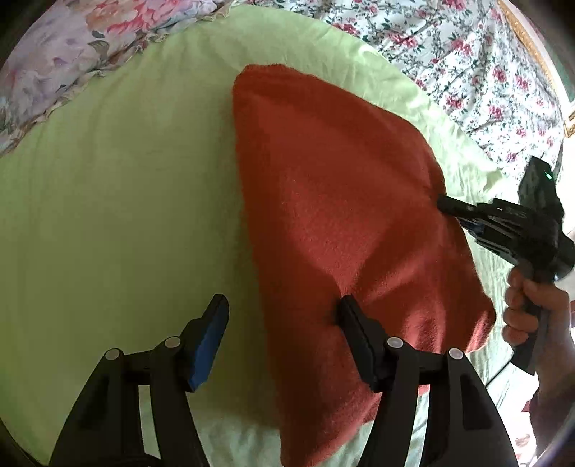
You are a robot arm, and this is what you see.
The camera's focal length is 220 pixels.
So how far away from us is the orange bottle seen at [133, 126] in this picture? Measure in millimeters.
not in this picture
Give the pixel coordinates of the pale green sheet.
[107, 201]
